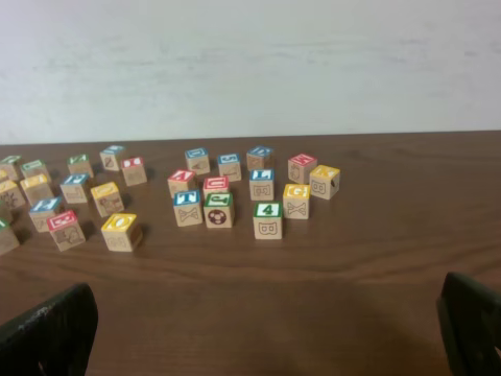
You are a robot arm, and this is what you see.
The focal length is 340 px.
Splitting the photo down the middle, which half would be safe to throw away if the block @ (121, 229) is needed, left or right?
right
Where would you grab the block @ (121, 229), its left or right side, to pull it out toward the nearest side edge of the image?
left
